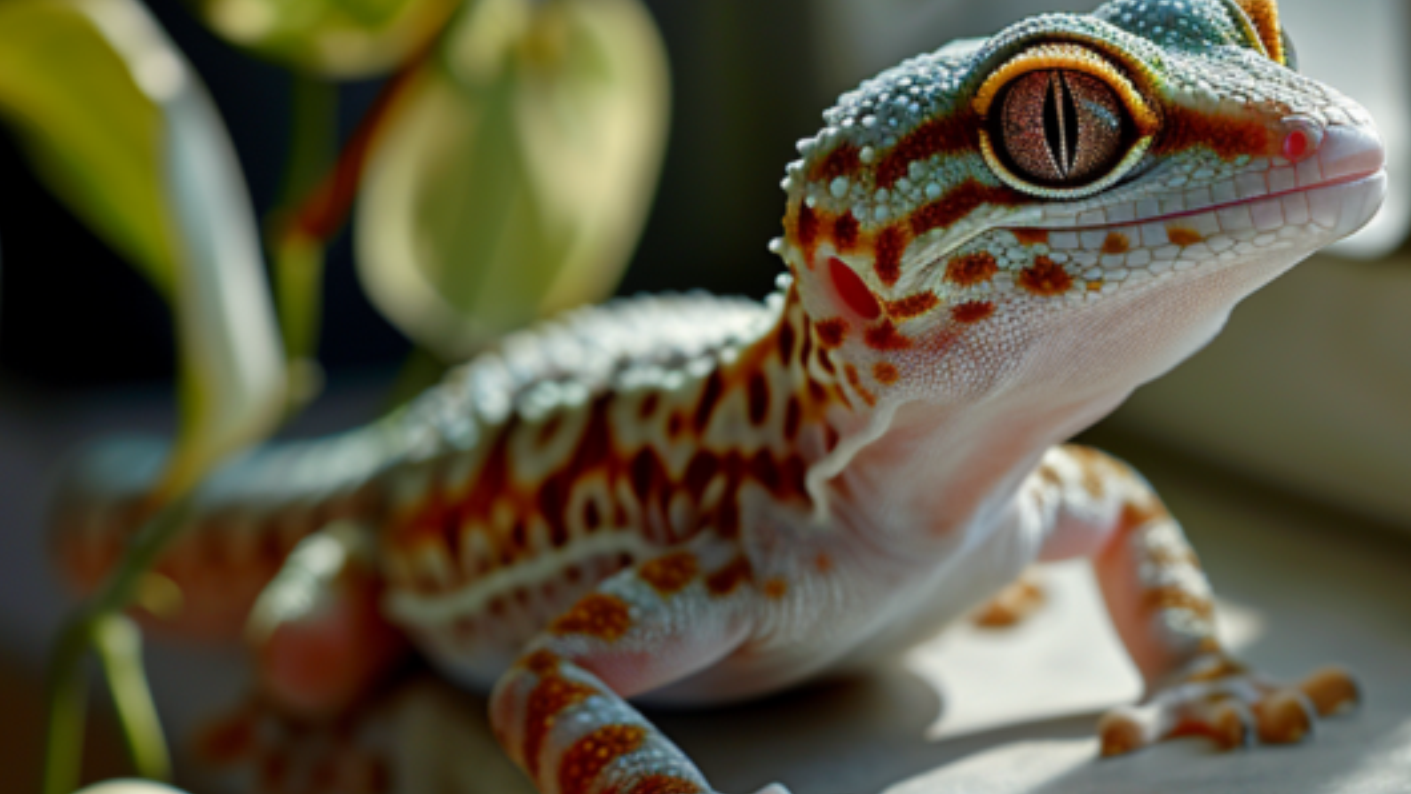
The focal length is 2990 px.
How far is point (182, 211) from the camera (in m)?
0.195
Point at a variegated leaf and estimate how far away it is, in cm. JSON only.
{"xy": [137, 177], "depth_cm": 19.6}
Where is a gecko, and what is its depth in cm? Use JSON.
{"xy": [810, 443], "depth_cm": 17.9}
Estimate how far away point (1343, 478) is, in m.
0.230
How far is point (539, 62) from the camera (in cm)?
22.9
